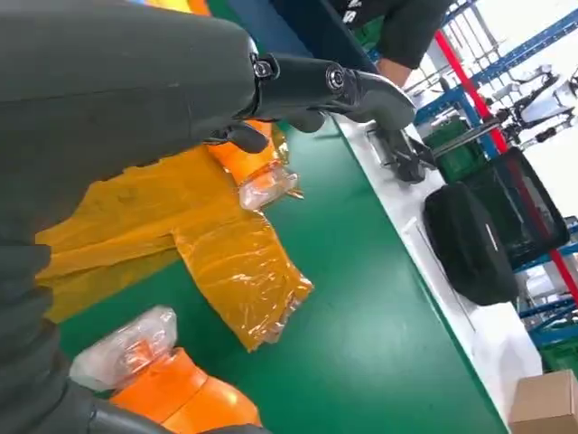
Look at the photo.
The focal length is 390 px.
Query: what depth is the point at x=506, y=215 at
Result: Approximately 141.5 centimetres.
Query: At what distance from the camera does the point at x=479, y=245 appear?
Result: Approximately 75.3 centimetres.
Query: The point at x=461, y=257 or the point at x=213, y=306, which one's closer?
Result: The point at x=213, y=306.
Query: Where along the depth axis is the point at x=123, y=368, counting from the camera?
Result: Approximately 22.4 centimetres.
Query: Tell me the distance between the camera and the point at x=543, y=200.
Result: Approximately 136.2 centimetres.
Query: In the actual world, the point at x=525, y=176 is how far from the point at x=461, y=257?
Result: Approximately 85.7 centimetres.
